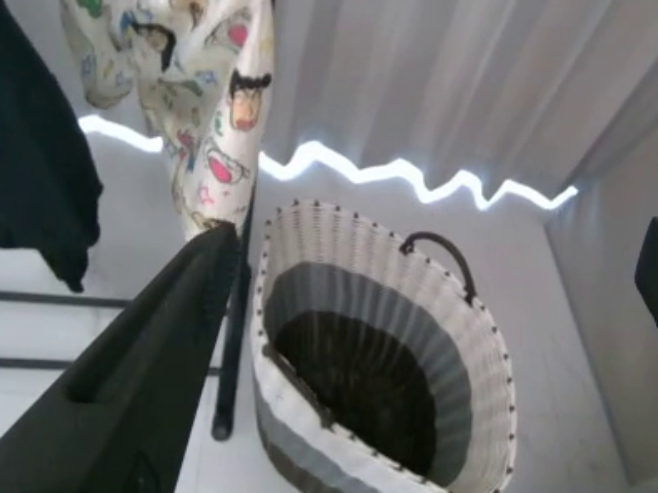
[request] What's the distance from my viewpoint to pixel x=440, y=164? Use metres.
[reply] Around 1.574 metres.
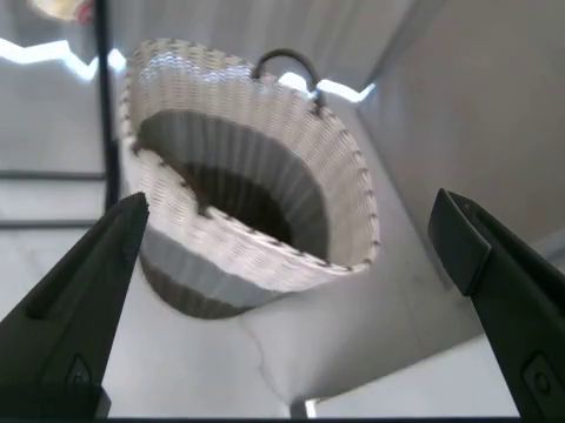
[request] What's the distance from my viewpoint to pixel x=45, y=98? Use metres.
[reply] Around 1.071 metres.
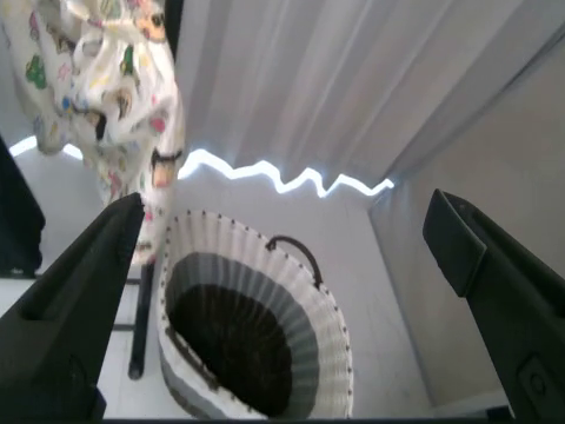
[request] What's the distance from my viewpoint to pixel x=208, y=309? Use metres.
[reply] Around 1.066 metres.
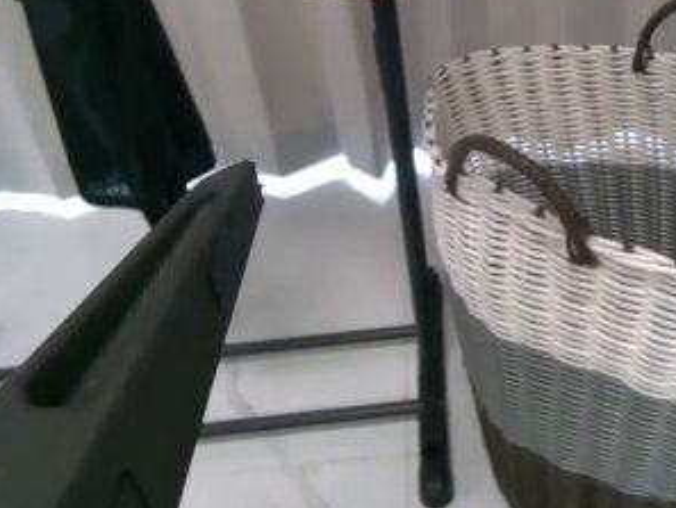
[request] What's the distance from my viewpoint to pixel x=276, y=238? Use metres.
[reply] Around 1.335 metres.
